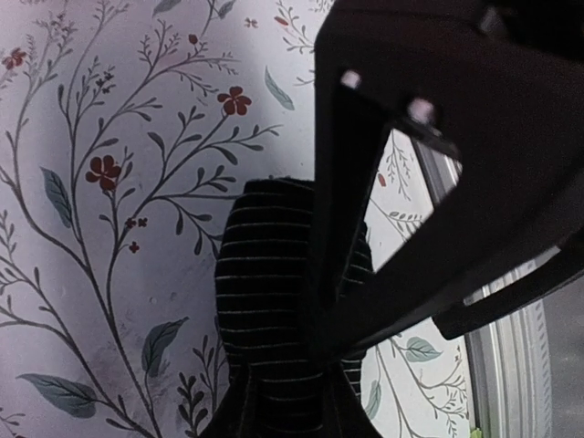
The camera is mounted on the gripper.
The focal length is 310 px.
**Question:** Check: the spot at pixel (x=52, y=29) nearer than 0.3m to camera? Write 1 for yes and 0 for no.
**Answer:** 1

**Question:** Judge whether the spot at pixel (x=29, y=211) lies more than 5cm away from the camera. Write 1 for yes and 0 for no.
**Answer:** 1

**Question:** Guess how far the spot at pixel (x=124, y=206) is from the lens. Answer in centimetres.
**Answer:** That's 11.1cm.

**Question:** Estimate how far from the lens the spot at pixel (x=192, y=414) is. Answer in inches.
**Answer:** 3.9in, roughly.

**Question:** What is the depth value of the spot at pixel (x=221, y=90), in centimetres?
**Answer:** I'd say 14.8cm.

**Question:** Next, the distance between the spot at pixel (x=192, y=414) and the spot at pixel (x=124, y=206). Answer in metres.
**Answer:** approx 0.086m

